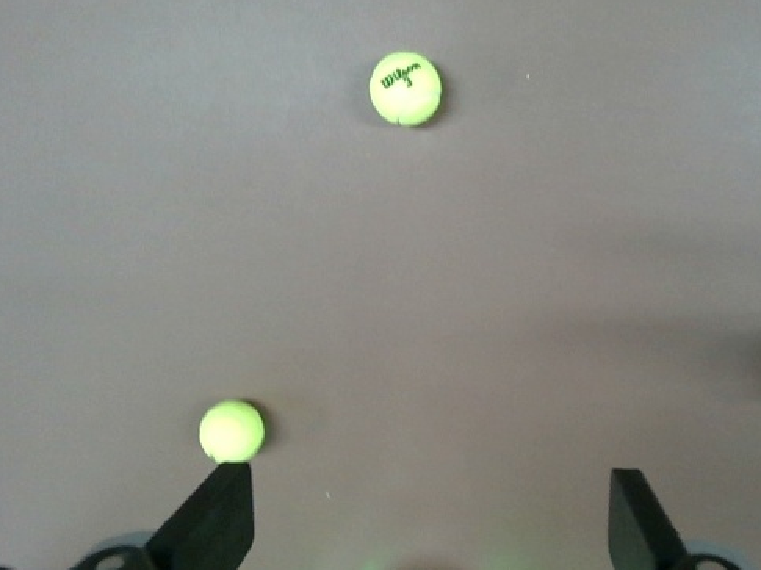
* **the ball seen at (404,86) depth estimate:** 0.564m
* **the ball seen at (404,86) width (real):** 0.067m
